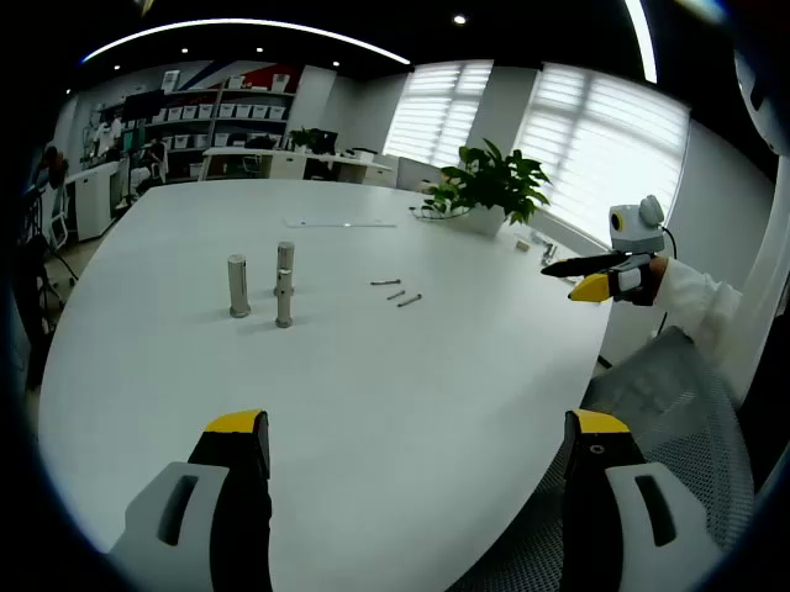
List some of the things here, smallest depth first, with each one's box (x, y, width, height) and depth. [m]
metal cylinder: [227, 254, 24, 64]; 0.240 m
metal cylinder: [275, 269, 18, 59]; 0.254 m
white storage box: [236, 104, 16, 14]; 2.968 m
white window blind: [384, 62, 109, 104]; 3.264 m

